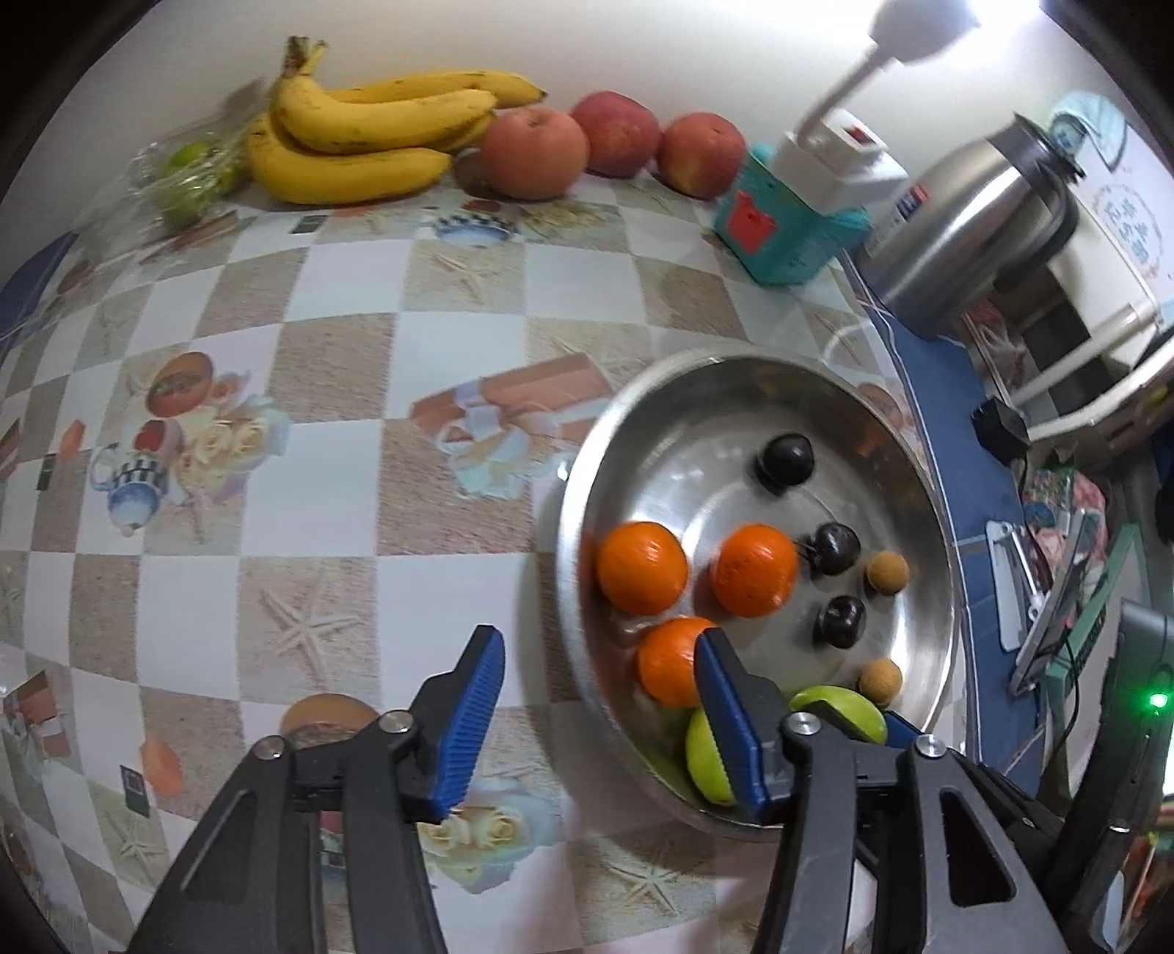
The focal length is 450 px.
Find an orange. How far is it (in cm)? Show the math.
Position in the image: (642, 568)
Endpoints: (618, 527), (664, 610)
Size in pixels = √((664 − 618)² + (610 − 527)²) = 95 px
Physical size ≈ 3.6 cm
Depth = focal length × physical size ÷ size in pixels = 450 × 3.6 ÷ 95 = 17.1 cm
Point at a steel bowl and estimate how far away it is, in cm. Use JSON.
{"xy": [674, 445], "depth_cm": 21.0}
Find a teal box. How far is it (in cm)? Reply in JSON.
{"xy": [772, 230], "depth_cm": 23.6}
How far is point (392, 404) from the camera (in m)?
0.185
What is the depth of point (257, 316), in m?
0.176
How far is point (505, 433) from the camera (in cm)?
19.4
